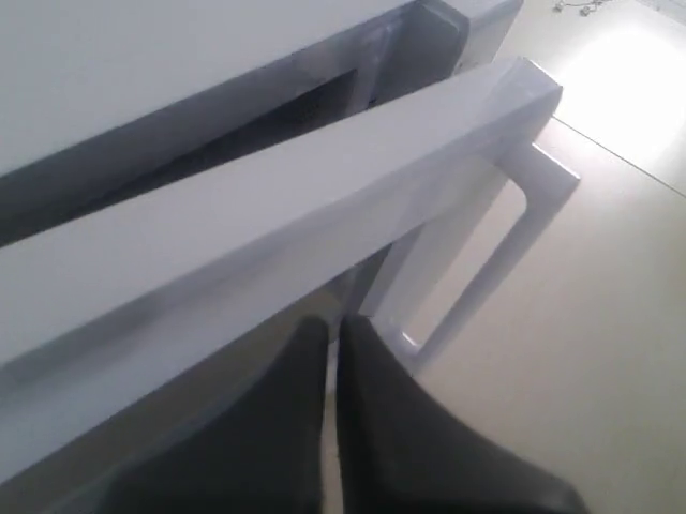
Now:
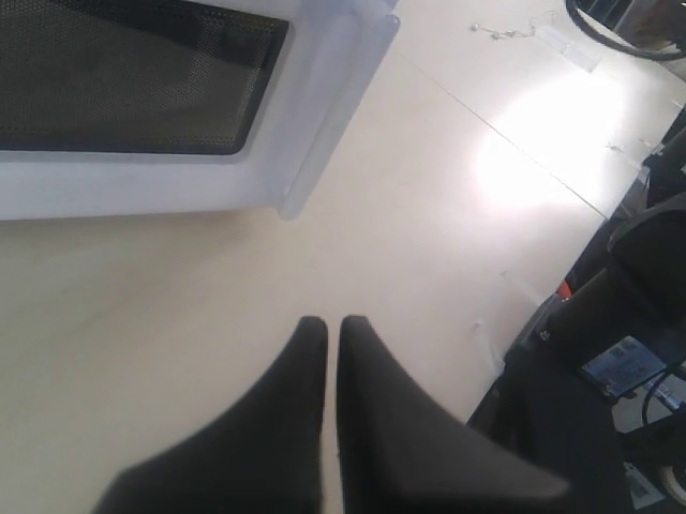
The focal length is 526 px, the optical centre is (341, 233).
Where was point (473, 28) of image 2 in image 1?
[558, 8]
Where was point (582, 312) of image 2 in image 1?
out of view
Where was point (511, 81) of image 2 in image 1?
[626, 77]
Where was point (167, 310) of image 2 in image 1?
out of view
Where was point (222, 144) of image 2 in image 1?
hidden
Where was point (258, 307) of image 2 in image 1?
out of view
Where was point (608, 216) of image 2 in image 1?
out of view
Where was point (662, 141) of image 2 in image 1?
out of view
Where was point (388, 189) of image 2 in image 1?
[547, 313]
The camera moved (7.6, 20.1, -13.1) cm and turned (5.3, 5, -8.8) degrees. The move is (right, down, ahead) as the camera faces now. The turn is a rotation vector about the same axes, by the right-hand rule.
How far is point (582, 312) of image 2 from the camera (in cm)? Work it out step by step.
Match in image 1: out of view, so can't triangulate
Depth ≈ 49.0 cm
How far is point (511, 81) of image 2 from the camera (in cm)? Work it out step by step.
Match in image 1: (626, 77)
Lens distortion: small
Without the rotation = (626, 77) rotated by (-5.3, -5, 8.8) degrees = (580, 173)
Parallax in y = 173 − 81 = 92 px
Pixels from centre = 173 − 233 = -60 px
Depth = (focal length × move down − pixels from centre × move ahead) / parallax = (526 × 20.1 − (-60) × (-13.1)) / 92 = (10572.6 − 786) / 92 = 9786.6 / 92 = 106.4 cm
